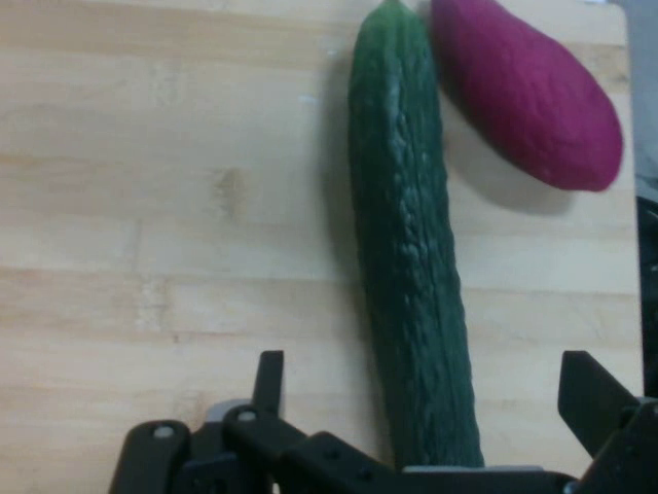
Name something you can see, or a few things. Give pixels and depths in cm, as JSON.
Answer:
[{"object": "sweet potato", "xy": [526, 92], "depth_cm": 25.4}, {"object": "cucumber", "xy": [411, 256], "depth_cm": 23.7}]

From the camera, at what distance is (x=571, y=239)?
284 mm

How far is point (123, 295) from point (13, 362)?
0.049 m

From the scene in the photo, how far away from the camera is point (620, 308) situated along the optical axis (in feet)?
0.930

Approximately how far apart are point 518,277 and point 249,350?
123mm

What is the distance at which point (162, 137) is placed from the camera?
0.268 m

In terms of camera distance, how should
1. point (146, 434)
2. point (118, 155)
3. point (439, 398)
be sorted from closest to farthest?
point (146, 434), point (439, 398), point (118, 155)

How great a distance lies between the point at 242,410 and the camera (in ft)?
0.424

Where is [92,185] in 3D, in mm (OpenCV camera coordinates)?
(-100, -25, 263)

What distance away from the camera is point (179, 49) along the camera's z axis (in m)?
0.273

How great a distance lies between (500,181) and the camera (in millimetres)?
283

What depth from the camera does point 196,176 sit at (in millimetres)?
268

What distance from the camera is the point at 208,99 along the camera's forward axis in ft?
0.893

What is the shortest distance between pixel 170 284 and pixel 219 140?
0.066 m

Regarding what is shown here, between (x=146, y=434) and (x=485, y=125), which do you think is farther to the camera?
(x=485, y=125)

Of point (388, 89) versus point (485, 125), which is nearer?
point (388, 89)

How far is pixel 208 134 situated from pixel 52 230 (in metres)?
0.075

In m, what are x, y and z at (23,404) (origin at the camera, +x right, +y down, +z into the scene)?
(-0.122, 0.063, 0.250)
